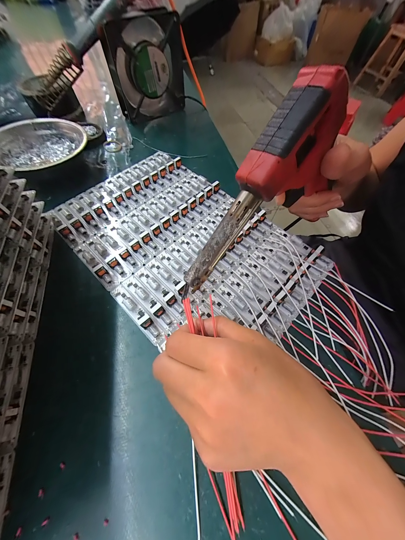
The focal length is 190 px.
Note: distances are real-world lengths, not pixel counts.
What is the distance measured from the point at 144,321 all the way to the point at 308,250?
0.636 ft

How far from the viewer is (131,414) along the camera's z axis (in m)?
0.149

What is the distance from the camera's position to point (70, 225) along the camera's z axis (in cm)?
22.3

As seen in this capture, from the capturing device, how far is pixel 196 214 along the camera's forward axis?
244 mm

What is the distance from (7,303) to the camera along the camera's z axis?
0.155 m

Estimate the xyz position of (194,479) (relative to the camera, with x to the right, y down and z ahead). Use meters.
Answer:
(-0.006, 0.146, 0.132)

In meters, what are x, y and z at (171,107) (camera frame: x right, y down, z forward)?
(-0.061, -0.318, 0.370)

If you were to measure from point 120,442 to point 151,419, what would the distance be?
2.6 centimetres

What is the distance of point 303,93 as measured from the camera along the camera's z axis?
11.8 cm

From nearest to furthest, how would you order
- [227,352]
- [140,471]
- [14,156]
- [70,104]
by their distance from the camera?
[227,352]
[140,471]
[14,156]
[70,104]

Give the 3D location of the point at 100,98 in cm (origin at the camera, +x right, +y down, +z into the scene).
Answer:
(-21.8, -36.6, 40.4)

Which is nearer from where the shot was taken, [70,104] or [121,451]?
[121,451]

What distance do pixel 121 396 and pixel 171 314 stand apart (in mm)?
76

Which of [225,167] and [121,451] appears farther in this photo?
[225,167]

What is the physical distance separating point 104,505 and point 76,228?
24.6cm

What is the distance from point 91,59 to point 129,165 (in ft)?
0.682

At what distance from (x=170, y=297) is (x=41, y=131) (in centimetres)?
35.0

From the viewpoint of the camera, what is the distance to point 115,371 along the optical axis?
0.535ft

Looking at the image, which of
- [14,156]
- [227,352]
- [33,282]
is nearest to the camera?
[227,352]

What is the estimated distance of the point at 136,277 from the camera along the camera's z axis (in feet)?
0.663

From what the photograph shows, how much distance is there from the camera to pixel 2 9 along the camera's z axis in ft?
3.819

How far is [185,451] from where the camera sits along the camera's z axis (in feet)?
0.455

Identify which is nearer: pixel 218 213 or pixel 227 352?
pixel 227 352
